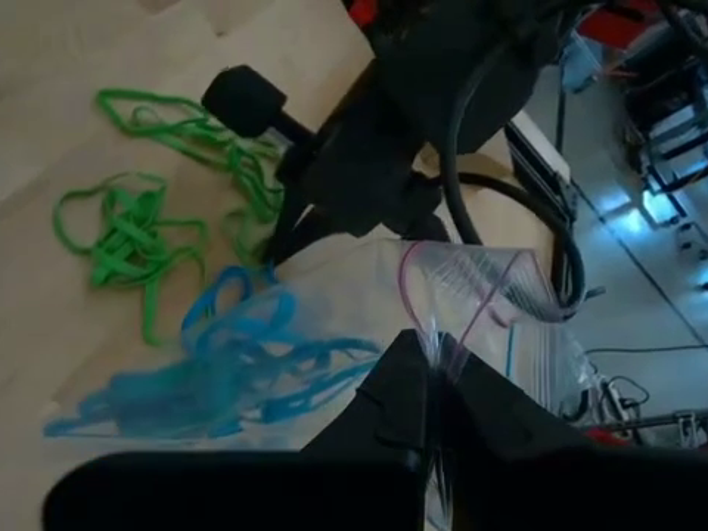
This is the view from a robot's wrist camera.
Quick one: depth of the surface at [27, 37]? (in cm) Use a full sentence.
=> The surface at [27, 37] is at a depth of 30.9 cm.
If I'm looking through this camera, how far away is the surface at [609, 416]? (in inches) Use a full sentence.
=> The surface at [609, 416] has a depth from the camera of 80.8 in.
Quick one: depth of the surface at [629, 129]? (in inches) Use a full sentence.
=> The surface at [629, 129] sits 155.3 in from the camera.
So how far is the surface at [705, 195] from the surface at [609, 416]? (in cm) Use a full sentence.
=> From the surface at [705, 195] to the surface at [609, 416] it is 282.3 cm.
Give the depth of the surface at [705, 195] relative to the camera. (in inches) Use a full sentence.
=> The surface at [705, 195] appears at a camera distance of 150.8 in.
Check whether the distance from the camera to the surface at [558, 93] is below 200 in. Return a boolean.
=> true
